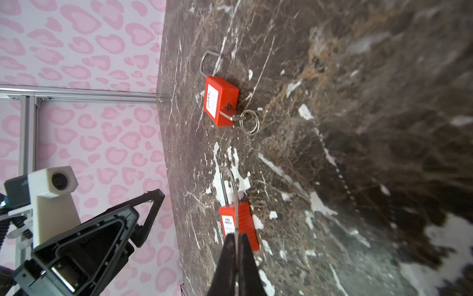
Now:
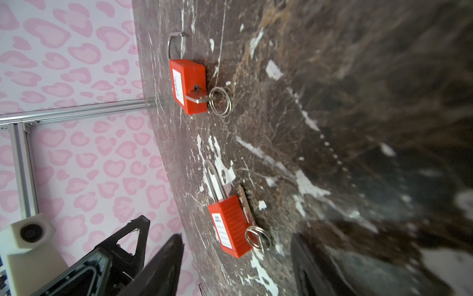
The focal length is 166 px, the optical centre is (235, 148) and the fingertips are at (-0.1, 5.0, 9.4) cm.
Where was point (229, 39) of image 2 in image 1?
[268, 76]
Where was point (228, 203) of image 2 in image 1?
[241, 208]
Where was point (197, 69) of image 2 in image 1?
[233, 91]
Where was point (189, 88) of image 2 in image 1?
[223, 105]
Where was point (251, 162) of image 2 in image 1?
[269, 177]
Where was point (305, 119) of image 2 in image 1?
[325, 154]
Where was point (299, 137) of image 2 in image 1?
[318, 166]
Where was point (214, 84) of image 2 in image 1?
[245, 106]
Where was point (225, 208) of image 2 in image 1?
[238, 212]
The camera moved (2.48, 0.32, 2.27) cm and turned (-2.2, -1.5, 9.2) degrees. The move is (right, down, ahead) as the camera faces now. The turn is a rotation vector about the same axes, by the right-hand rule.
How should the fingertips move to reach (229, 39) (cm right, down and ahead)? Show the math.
Match in image 1: (268, 76)
Lens distortion: small
Without the rotation = (268, 76) rotated by (2.2, 1.5, -9.2) degrees = (260, 63)
Disparity in x = 260 - 229 = 31 px
Pixels from centre = 260 - 235 = 25 px
Depth = (focal length × move right - pixels from centre × move ahead) / disparity = (166 × 2.48 - 25 × 2.27) / 31 = (411.68 - 56.75) / 31 = 354.93 / 31 = 11.4 cm
Right of the camera ≈ -0.4 cm
Down from the camera ≈ -7.0 cm
Offset = (right, down, depth) - fingertips = (-0.4, -7.0, 11.4) - (-0.1, 5.0, 9.4) = (-0.3, -12.0, 2.0) cm
Would the fingertips close on that exact spot? no
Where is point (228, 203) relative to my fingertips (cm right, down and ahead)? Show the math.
Match in image 1: (241, 208)
Lens distortion: small
Without the rotation = (241, 208) rotated by (2.2, 1.5, -9.2) degrees = (254, 199)
Disparity in x = 254 - 228 = 26 px
Pixels from centre = 254 - 235 = 19 px
Depth = (focal length × move right - pixels from centre × move ahead) / disparity = (166 × 2.48 - 19 × 2.27) / 26 = (411.68 - 43.13) / 26 = 368.55 / 26 = 14.2 cm
Right of the camera ≈ -0.6 cm
Down from the camera ≈ 4.4 cm
Offset = (right, down, depth) - fingertips = (-0.6, 4.4, 14.2) - (-0.1, 5.0, 9.4) = (-0.5, -0.6, 4.8) cm
Would the fingertips close on that exact spot? no
